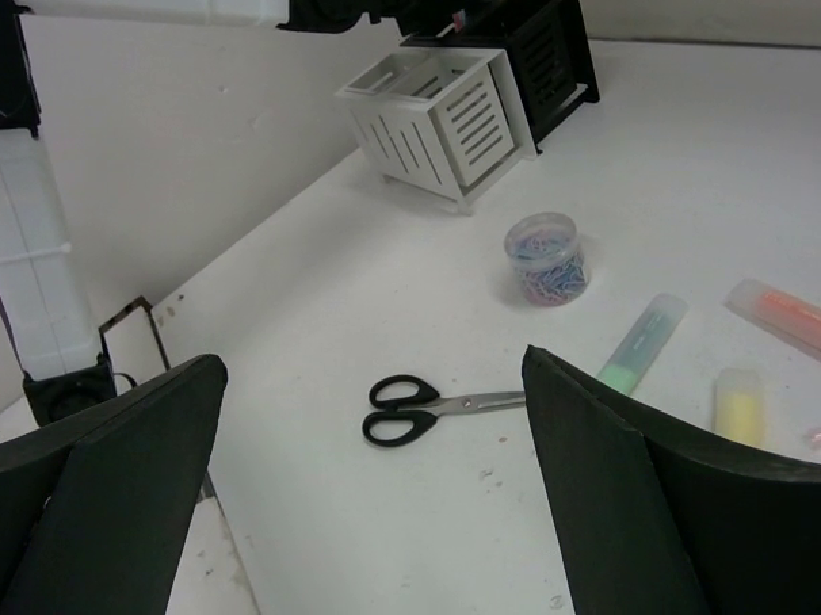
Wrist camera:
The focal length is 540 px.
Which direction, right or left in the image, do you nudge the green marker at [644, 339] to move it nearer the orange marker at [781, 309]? right
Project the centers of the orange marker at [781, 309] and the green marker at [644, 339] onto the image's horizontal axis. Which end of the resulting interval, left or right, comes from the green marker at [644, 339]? left
